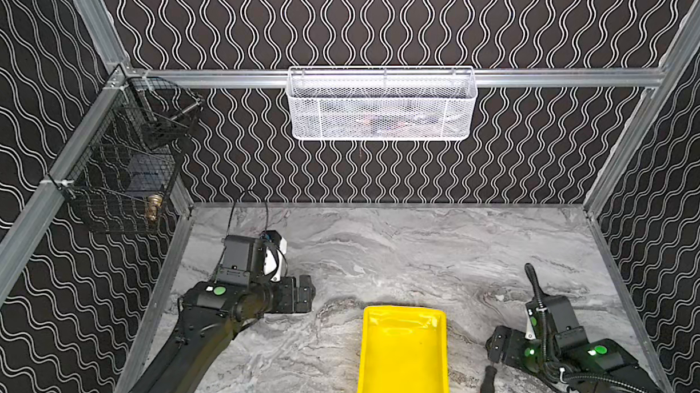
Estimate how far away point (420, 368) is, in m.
0.928
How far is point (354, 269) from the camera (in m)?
1.092
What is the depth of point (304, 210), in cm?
122.6
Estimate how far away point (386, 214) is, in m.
1.217
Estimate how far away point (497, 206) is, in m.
1.248
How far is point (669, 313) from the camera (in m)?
0.940
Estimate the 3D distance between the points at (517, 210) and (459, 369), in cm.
52.7
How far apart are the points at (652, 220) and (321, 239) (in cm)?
81.1
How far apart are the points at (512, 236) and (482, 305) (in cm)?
25.3
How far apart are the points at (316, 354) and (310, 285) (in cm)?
25.0
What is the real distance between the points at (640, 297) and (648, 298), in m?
0.019
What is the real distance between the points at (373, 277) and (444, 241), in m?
0.228
